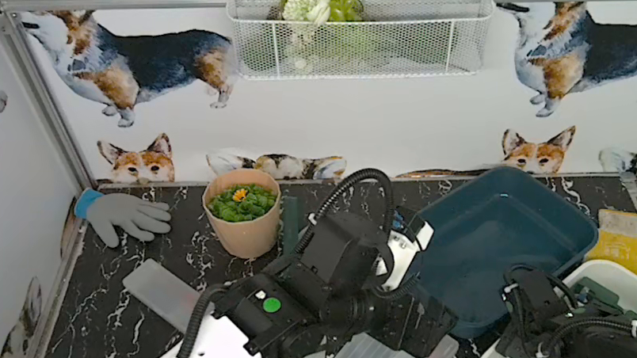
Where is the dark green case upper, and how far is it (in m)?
(294, 196), 1.221 m
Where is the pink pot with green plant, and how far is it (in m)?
(243, 206), 1.033 m
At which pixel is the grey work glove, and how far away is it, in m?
(112, 213), 1.186 m
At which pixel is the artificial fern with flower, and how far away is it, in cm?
(319, 8), 83.2 cm
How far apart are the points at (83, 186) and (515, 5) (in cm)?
91.5
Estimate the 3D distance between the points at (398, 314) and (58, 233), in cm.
83.9
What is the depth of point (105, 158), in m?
1.234
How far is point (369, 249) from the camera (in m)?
0.553
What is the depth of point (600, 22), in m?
1.034
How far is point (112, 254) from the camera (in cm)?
113.0
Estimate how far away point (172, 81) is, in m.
1.099
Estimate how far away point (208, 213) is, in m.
1.038
